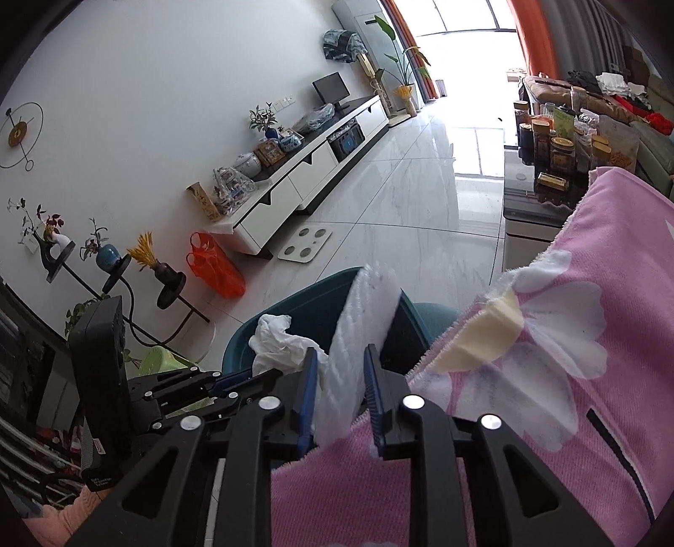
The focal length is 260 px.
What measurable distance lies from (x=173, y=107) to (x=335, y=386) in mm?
1838

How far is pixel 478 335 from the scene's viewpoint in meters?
0.11

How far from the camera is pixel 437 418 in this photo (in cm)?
7.0

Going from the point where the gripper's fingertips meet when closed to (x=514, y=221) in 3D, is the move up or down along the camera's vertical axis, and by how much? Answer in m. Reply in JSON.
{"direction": "up", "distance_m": 0.215}

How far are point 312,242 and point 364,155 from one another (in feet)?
3.67

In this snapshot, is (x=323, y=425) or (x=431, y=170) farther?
(x=431, y=170)

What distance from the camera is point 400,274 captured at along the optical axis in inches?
43.57

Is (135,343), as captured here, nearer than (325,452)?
No

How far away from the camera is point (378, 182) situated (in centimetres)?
166.6

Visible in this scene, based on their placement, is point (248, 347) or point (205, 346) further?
point (205, 346)

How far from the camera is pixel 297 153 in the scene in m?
1.52

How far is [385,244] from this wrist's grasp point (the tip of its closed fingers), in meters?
1.19

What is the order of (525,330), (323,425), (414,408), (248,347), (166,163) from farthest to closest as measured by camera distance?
(166,163), (248,347), (323,425), (525,330), (414,408)

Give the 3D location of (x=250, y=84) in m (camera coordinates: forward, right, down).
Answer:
(1.385, -0.668, -1.553)

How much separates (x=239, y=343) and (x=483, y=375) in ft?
0.76

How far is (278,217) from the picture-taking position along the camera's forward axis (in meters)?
1.53

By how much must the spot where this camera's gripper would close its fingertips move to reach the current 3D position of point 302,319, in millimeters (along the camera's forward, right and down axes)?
(143, -40, -7)

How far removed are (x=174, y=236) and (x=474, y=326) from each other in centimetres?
164.6

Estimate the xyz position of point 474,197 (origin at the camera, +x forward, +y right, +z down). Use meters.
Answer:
(1.232, 0.750, -0.524)

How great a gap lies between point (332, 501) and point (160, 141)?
1.77 metres

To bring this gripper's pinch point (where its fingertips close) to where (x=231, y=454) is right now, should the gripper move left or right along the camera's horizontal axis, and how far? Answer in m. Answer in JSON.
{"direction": "left", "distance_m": 0.030}

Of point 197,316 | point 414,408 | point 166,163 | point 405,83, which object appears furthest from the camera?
point 405,83

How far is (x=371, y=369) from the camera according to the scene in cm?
10.1

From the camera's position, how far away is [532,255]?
557 millimetres

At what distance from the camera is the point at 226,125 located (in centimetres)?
137.8

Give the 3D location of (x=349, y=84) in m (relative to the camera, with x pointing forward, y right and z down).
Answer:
(2.093, 0.103, -2.194)

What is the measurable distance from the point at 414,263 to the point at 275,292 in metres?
0.73
